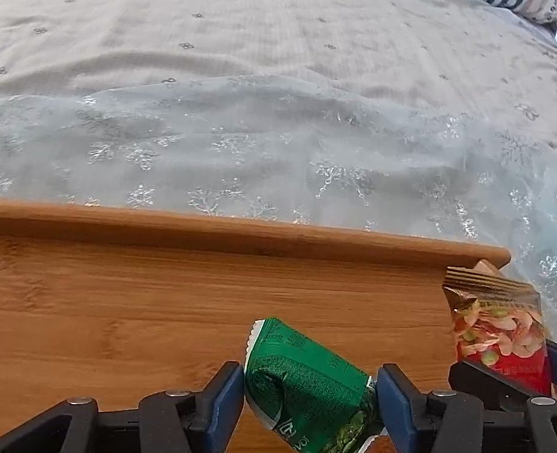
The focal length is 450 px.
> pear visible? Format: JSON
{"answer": false}
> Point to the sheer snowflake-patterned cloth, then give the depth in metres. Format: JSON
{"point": [257, 143], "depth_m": 0.317}
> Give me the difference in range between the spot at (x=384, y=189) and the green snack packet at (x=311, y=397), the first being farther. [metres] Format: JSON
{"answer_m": 0.186}
